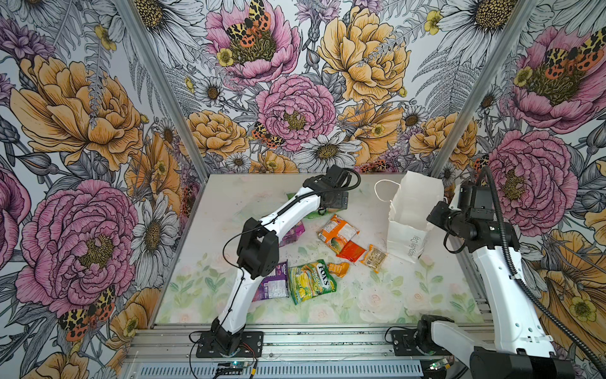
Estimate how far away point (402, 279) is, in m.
0.89
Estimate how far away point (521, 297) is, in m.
0.42
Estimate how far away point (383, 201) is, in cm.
85.2
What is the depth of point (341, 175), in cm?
75.0
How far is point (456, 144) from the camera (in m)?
1.09
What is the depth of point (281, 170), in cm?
125.2
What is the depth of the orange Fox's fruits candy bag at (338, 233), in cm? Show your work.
Physical size ≈ 12.6 cm
Edges: (327, 243), (348, 223)
Size in pixels = √((348 - 327)² + (243 - 223)²) = 29 px
Focal length ≈ 240 px
Depth = focal length · physical size / size in pixels = 240 · 12.6 / 29 = 104.3 cm
